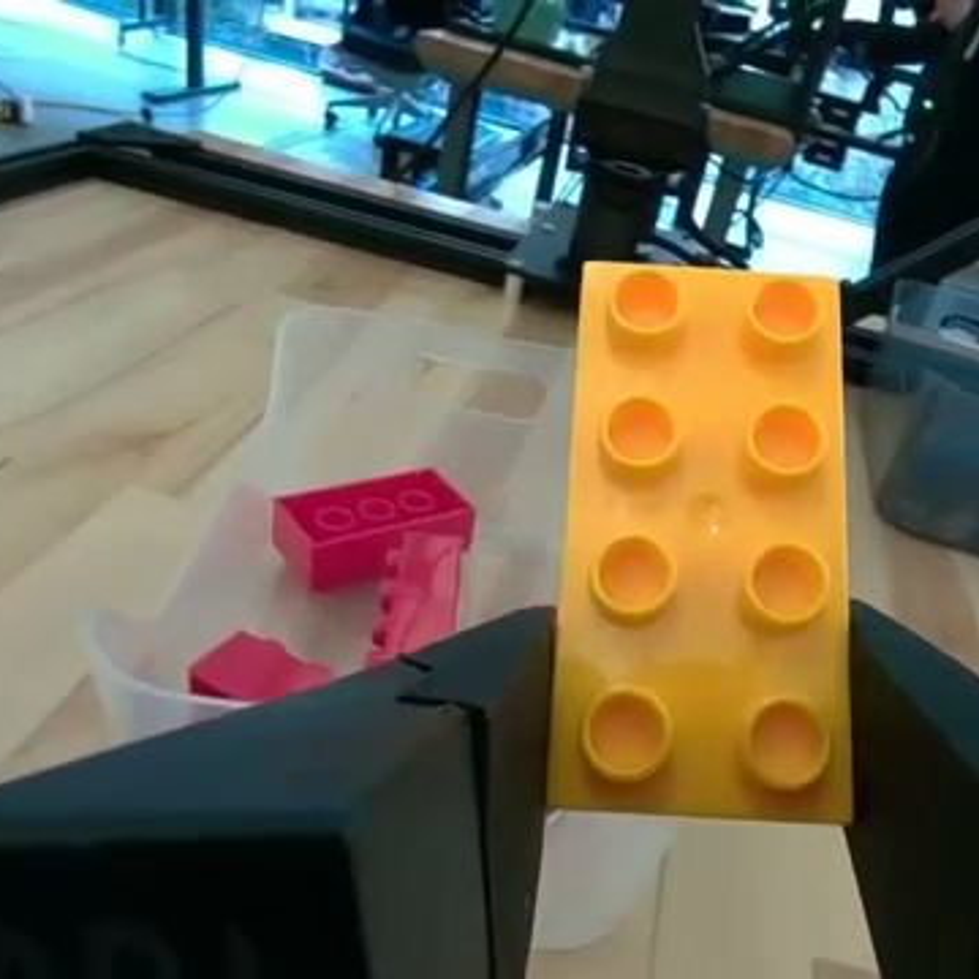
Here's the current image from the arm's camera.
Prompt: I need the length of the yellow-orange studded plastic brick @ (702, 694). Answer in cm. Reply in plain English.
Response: Measured end to end, the yellow-orange studded plastic brick @ (702, 694) is approximately 6.3cm.

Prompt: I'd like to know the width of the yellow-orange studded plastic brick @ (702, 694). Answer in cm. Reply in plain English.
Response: Edge to edge, the yellow-orange studded plastic brick @ (702, 694) spans 3.1cm.

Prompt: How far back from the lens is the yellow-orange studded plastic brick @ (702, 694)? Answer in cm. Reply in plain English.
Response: The distance between the lens and the yellow-orange studded plastic brick @ (702, 694) is 9.2cm.

